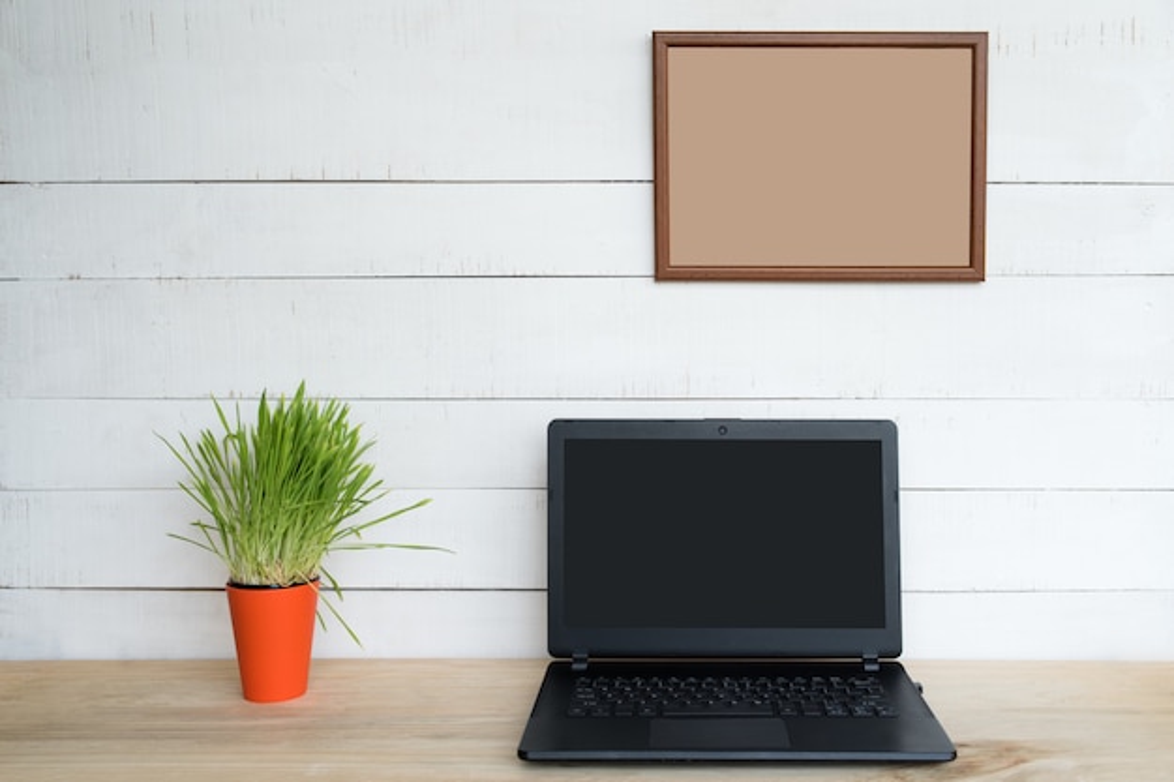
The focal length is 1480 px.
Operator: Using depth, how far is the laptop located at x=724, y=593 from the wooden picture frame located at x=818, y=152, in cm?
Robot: 45 cm
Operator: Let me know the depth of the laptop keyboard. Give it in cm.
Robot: 133 cm
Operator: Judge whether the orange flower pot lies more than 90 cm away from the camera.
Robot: Yes
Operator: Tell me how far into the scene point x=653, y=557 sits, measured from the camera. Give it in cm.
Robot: 144 cm
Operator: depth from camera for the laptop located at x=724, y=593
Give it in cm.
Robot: 143 cm
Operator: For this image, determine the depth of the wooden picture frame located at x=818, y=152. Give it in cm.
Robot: 149 cm
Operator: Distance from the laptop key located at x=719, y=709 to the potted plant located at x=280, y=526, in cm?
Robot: 44 cm
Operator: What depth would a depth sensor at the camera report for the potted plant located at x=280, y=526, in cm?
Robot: 137 cm
